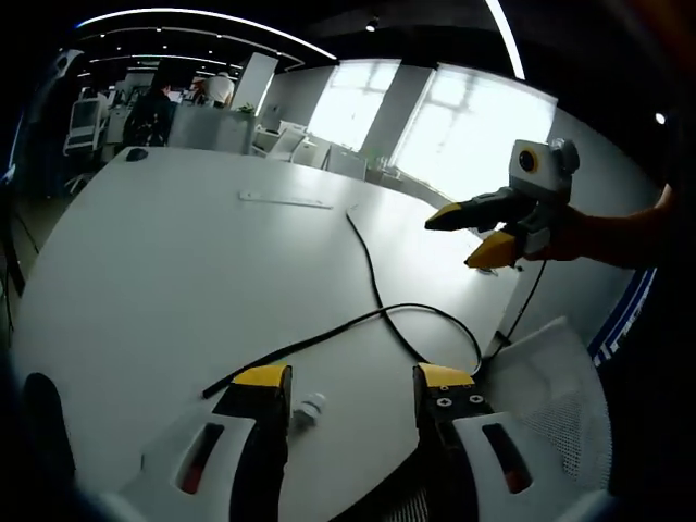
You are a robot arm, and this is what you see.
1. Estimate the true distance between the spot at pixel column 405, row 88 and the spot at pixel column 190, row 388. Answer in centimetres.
392.3
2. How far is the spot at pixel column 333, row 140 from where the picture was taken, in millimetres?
3964
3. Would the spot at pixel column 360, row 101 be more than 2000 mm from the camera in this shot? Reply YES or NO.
YES.
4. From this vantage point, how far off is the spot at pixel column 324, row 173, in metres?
1.240
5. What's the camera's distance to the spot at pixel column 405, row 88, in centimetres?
272.7
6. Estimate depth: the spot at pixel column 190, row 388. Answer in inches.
5.5
